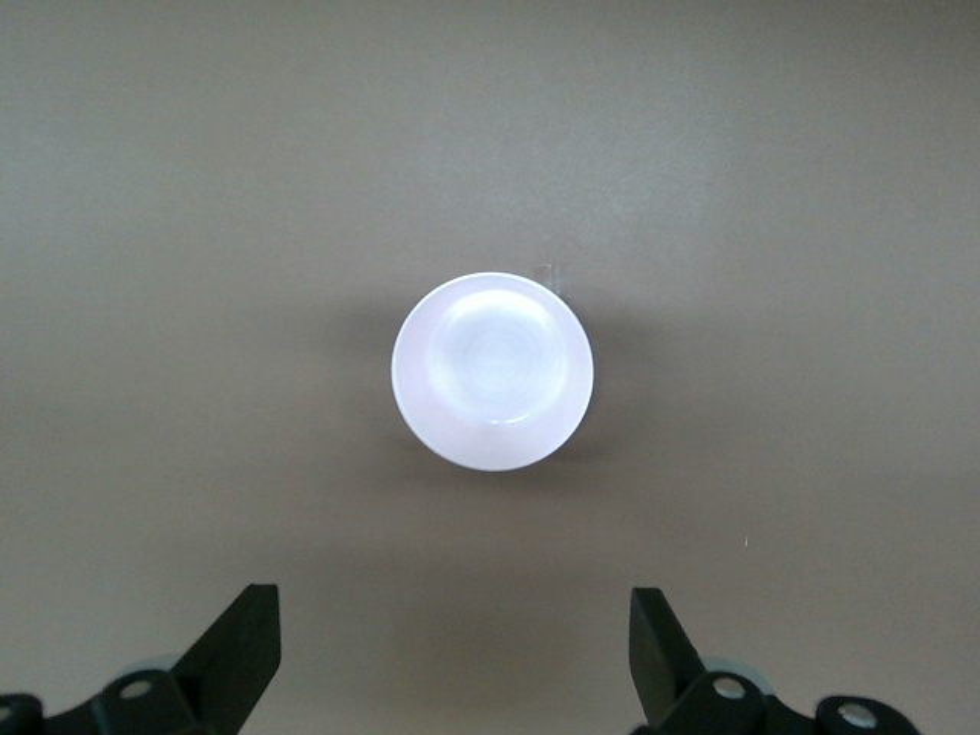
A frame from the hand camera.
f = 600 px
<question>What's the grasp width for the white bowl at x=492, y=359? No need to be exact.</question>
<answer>12 cm</answer>
